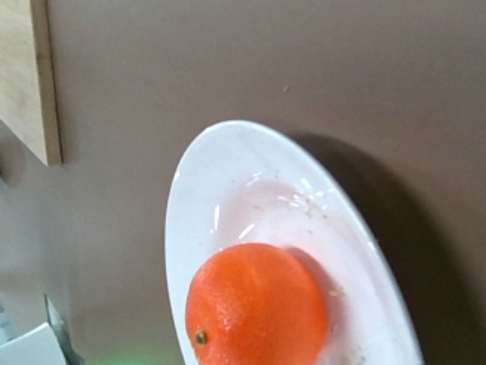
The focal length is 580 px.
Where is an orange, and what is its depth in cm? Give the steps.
Position in the image: (255, 312)
Edges: (193, 343), (319, 291)
Apparent span = sqrt((319 - 193)**2 + (343 - 291)**2) = 136 px
Real span ~ 6.5 cm
Depth = focal length * real span / apparent span = 580 * 6.5 / 136 = 27.7 cm
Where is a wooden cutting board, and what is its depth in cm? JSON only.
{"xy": [21, 89], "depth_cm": 68.4}
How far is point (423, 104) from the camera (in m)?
0.22
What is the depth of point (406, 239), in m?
0.24
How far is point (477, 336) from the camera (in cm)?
22.3
